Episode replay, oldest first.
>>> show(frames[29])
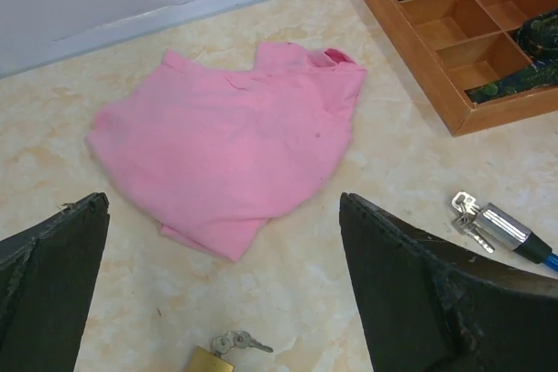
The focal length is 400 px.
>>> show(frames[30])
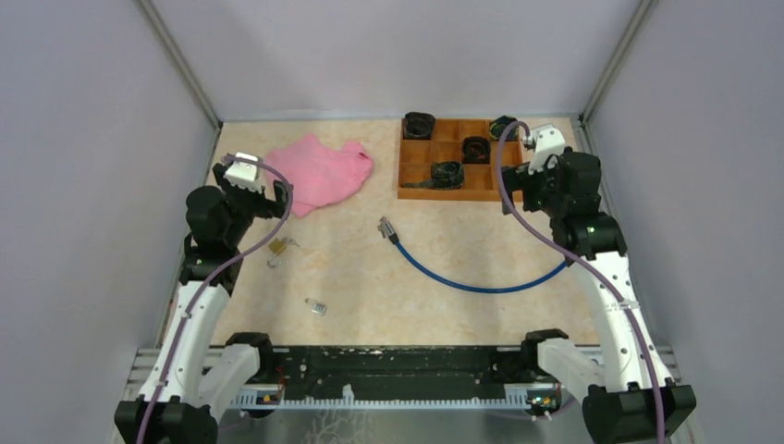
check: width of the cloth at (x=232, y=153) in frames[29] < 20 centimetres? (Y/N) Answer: N
